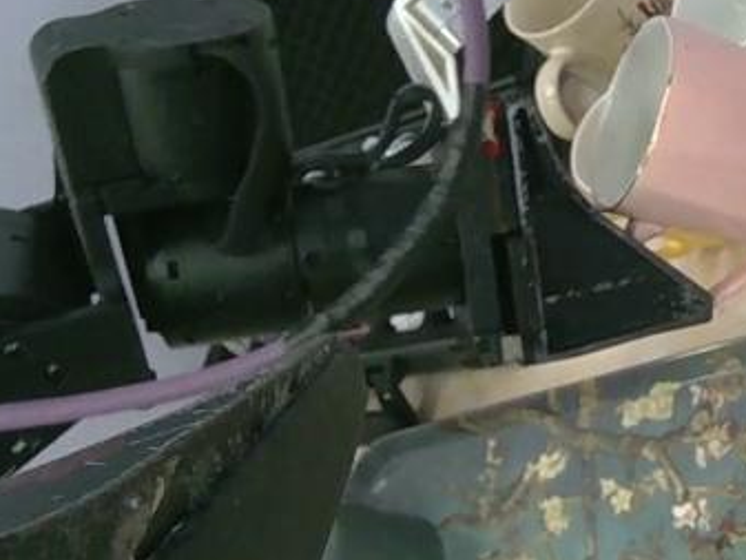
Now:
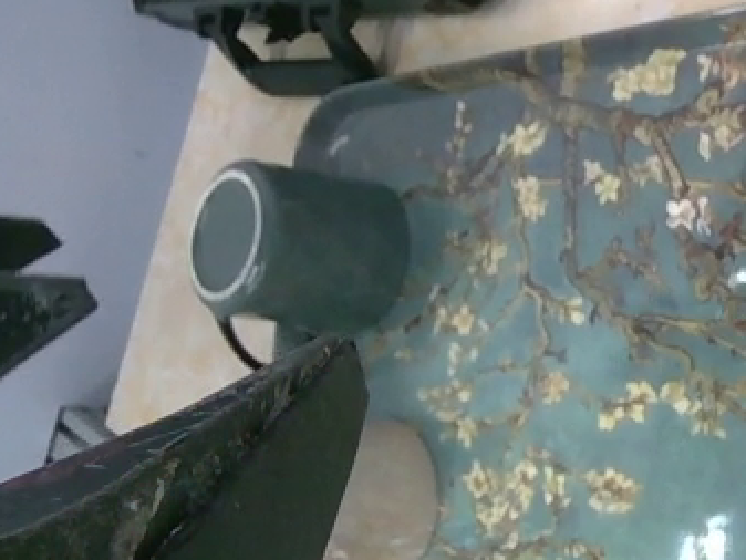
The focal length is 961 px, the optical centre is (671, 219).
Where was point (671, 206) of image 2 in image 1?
[676, 510]
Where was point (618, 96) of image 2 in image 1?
[626, 423]
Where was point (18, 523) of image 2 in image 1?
on the gripper
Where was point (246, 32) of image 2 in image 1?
hidden
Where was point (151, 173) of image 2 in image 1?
hidden
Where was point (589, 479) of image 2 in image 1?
out of view
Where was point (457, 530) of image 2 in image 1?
out of view
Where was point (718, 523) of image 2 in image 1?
out of view
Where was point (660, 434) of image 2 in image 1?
out of view
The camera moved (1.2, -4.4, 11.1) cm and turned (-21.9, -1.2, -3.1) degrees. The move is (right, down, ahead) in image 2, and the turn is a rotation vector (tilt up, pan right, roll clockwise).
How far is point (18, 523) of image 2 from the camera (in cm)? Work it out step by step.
In image 1: it moves with the camera, so can't triangulate
Depth ≈ 7.5 cm
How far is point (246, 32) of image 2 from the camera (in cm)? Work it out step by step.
In image 1: hidden, so can't triangulate
Depth ≈ 65.0 cm
